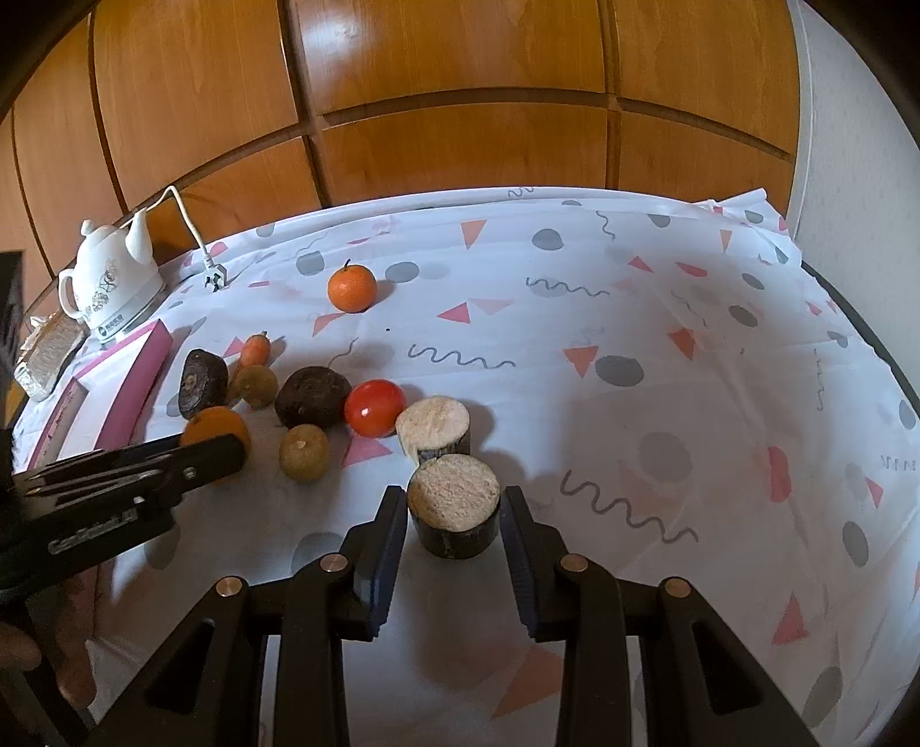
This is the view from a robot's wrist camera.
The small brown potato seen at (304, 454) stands 2.1 cm high.
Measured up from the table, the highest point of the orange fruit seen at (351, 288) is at 3.2 cm.
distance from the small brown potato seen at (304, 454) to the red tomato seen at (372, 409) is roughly 3.9 cm
